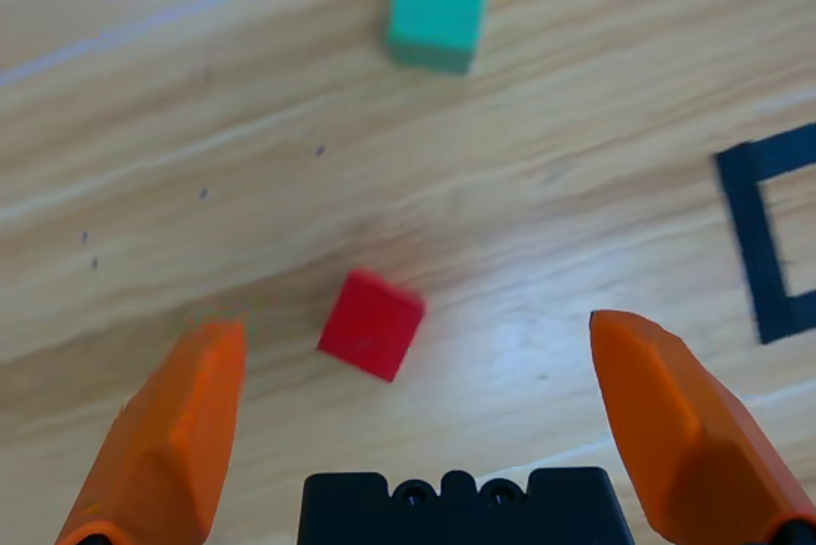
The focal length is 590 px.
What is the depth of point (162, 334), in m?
0.319
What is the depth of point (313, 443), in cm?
32.3
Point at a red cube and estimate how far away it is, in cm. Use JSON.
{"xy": [371, 324], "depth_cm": 27.1}
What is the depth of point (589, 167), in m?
0.297
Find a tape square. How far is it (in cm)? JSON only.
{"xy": [754, 250], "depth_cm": 29.8}
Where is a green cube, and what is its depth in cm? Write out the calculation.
Location: (436, 6)
Endpoints: (390, 1), (482, 17)
Size in the image = sqrt((482 - 390)^2 + (17 - 1)^2) = 93 px
Physical size ≈ 4.1 cm
Depth = focal length * physical size / size in the image = 590 * 4.1 / 93 = 26.0 cm
